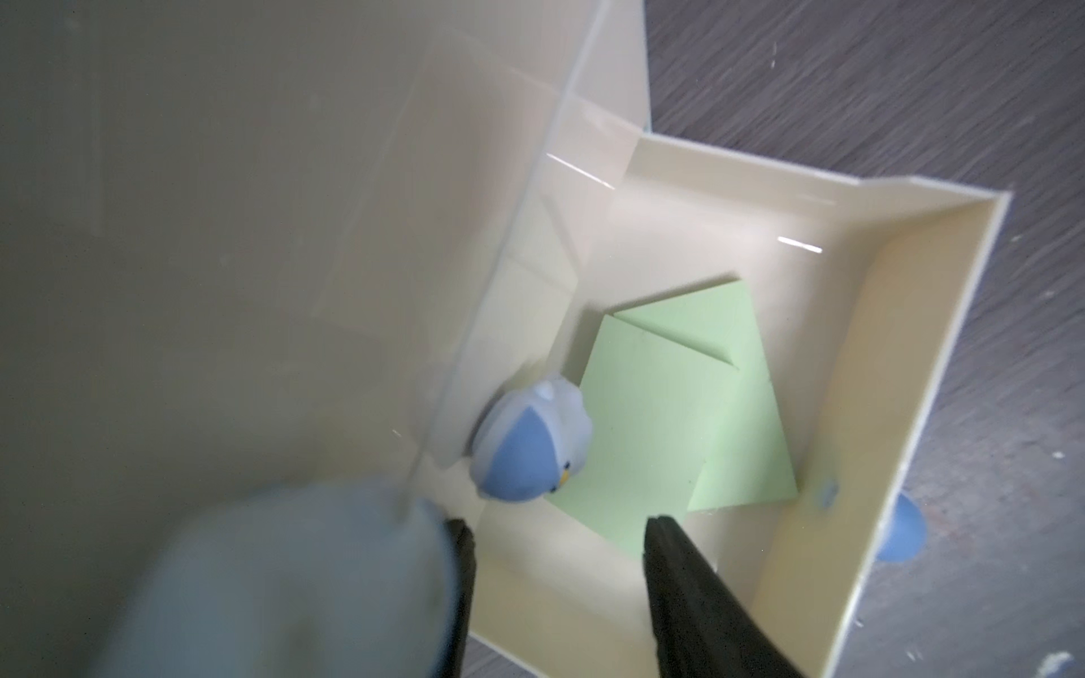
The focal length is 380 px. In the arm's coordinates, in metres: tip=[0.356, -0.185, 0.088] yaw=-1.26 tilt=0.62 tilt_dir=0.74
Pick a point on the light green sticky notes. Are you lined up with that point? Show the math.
Light green sticky notes: pixel (662, 412)
Where the gripper would land, going straight down: (599, 465)
Error right in the image: about 0.027 m
Error up in the image: about 0.024 m
Image right, in the arm's axes = (cos(yaw), sin(yaw)) = (cos(-1.26), sin(-1.26)) = (0.306, -0.952)
Image up, in the arm's axes = (-sin(yaw), cos(yaw)) = (0.952, 0.306)
Move = error right * image right + error up * image up = 0.027 * (0.306, -0.952) + 0.024 * (0.952, 0.306) = (0.031, -0.018) m
Target = tip + move = (0.356, -0.185) + (0.031, -0.018) = (0.387, -0.203) m
Length of the move = sqrt(0.031^2 + (-0.018)^2) = 0.036 m
Lined up (within 0.02 m)? 0.036 >= 0.02, so no
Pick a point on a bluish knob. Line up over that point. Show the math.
Bluish knob: pixel (906, 533)
Where the gripper would land, going straight down: (599, 465)
Error right in the image: about 0.093 m
Error up in the image: about -0.005 m
Image right, in the arm's axes = (cos(yaw), sin(yaw)) = (cos(-1.26), sin(-1.26)) = (0.306, -0.952)
Image up, in the arm's axes = (-sin(yaw), cos(yaw)) = (0.952, 0.306)
Move = error right * image right + error up * image up = 0.093 * (0.306, -0.952) + (-0.005) * (0.952, 0.306) = (0.024, -0.090) m
Target = tip + move = (0.356, -0.185) + (0.024, -0.090) = (0.380, -0.275) m
Length of the move = sqrt(0.024^2 + (-0.090)^2) = 0.093 m
Lined up to begin with (within 0.02 m)? 0.093 >= 0.02, so no
